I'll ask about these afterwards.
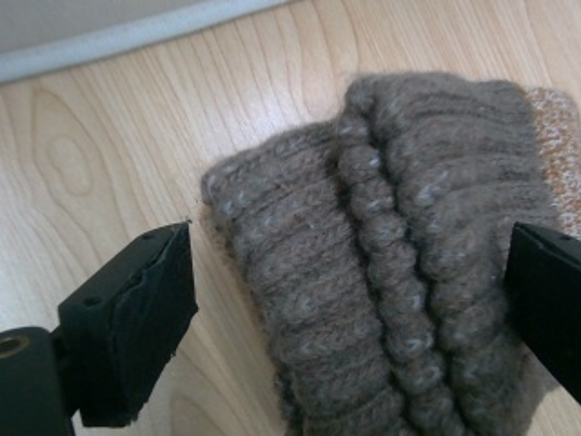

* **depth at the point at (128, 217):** 151 millimetres.
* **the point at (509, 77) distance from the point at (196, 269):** 169 millimetres.
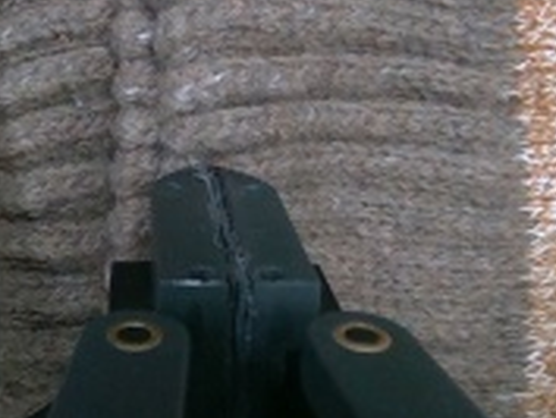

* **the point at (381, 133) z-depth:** 136 millimetres.
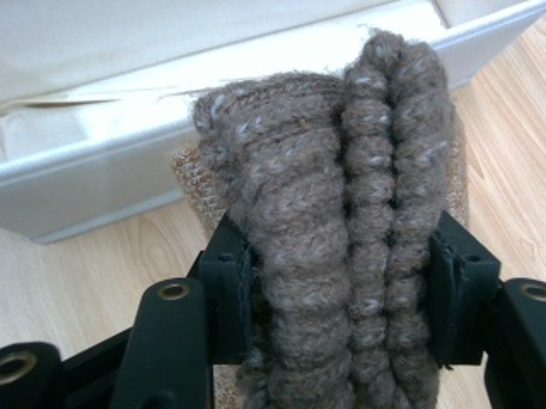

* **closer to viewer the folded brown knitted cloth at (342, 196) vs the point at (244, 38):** The folded brown knitted cloth at (342, 196).
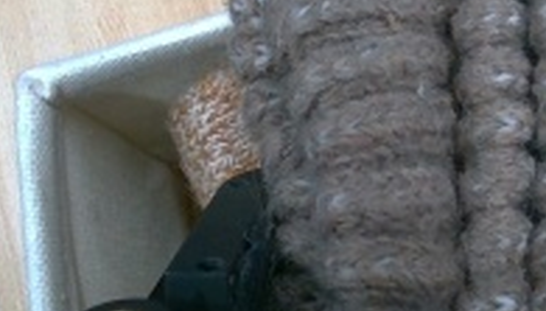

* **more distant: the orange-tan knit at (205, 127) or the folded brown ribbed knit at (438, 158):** The orange-tan knit.
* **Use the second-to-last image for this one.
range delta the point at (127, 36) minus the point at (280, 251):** 183 millimetres.
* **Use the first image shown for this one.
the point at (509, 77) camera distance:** 183 millimetres.
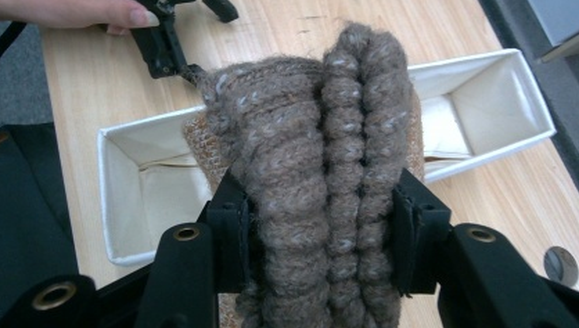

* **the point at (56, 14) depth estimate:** 268 millimetres.
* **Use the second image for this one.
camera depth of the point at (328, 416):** 69 millimetres.
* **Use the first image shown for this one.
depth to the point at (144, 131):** 156 millimetres.
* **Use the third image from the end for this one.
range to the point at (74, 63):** 262 millimetres.
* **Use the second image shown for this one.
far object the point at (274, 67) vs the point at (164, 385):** The point at (274, 67).
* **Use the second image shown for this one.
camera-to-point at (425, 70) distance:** 141 millimetres.
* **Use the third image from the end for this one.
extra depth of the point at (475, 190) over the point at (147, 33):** 51 millimetres.
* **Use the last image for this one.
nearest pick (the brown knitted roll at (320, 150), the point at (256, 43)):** The brown knitted roll at (320, 150).
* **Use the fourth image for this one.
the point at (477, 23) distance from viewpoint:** 80 millimetres.
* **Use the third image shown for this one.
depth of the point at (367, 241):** 81 millimetres.
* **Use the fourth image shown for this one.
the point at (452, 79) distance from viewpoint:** 83 millimetres.
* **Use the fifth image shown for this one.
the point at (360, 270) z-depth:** 85 millimetres.
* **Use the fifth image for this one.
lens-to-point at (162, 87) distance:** 333 millimetres.
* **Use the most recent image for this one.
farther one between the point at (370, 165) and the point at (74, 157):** The point at (74, 157).
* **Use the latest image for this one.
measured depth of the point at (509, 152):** 281 millimetres.
